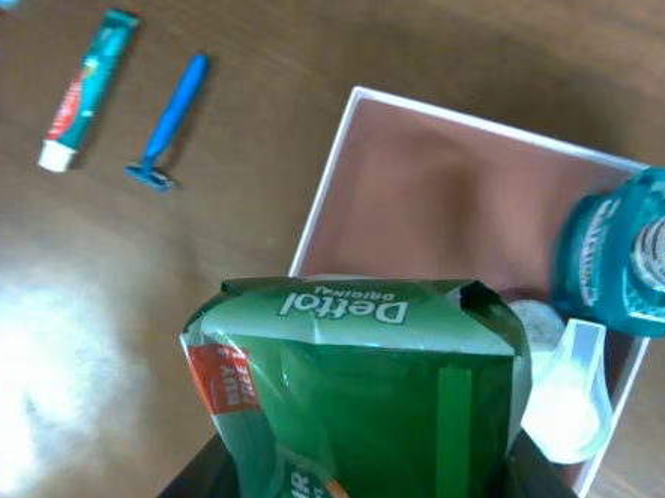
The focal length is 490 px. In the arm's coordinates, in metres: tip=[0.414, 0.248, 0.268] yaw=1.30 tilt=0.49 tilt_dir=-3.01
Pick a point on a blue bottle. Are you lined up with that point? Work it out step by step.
Blue bottle: at (655, 249)
Where the gripper would land: (333, 442)
Offset right in the image: about 0.099 m
Offset up in the image: about 0.043 m
Image right, in the arm's axes = (cos(yaw), sin(yaw)) = (cos(1.30), sin(1.30)) = (0.267, 0.964)
Image up, in the arm's axes = (-sin(yaw), cos(yaw)) = (-0.964, 0.267)
Move = offset right * image right + offset up * image up = 0.099 * (0.267, 0.964) + 0.043 * (-0.964, 0.267) = (-0.015, 0.107) m
New position = tip + move = (0.414, 0.248) + (-0.015, 0.107) = (0.399, 0.355) m
Length of the move = sqrt((-0.015)^2 + 0.107^2) = 0.108 m
Lined up (within 0.02 m)? 0.108 >= 0.02, so no
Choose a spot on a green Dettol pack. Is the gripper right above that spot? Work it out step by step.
Green Dettol pack: at (361, 372)
Where the gripper would land: (333, 442)
Offset right in the image: about 0.009 m
Offset up in the image: about 0.019 m
Image right, in the arm's axes = (cos(yaw), sin(yaw)) = (cos(1.30), sin(1.30)) = (0.267, 0.964)
Image up, in the arm's axes = (-sin(yaw), cos(yaw)) = (-0.964, 0.267)
Move = offset right * image right + offset up * image up = 0.009 * (0.267, 0.964) + 0.019 * (-0.964, 0.267) = (-0.016, 0.014) m
New position = tip + move = (0.414, 0.248) + (-0.016, 0.014) = (0.398, 0.262) m
Length of the move = sqrt((-0.016)^2 + 0.014^2) = 0.021 m
Lined up (within 0.02 m)? 0.021 >= 0.02, so no
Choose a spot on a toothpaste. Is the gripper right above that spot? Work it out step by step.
Toothpaste: at (87, 87)
Where the gripper would land: (333, 442)
Offset right in the image: about -0.268 m
Offset up in the image: about 0.189 m
Image right, in the arm's axes = (cos(yaw), sin(yaw)) = (cos(1.30), sin(1.30)) = (0.267, 0.964)
Image up, in the arm's axes = (-sin(yaw), cos(yaw)) = (-0.964, 0.267)
Move = offset right * image right + offset up * image up = -0.268 * (0.267, 0.964) + 0.189 * (-0.964, 0.267) = (-0.254, -0.208) m
New position = tip + move = (0.414, 0.248) + (-0.254, -0.208) = (0.160, 0.040) m
Length of the move = sqrt((-0.254)^2 + (-0.208)^2) = 0.328 m
Lined up (within 0.02 m)? 0.328 >= 0.02, so no
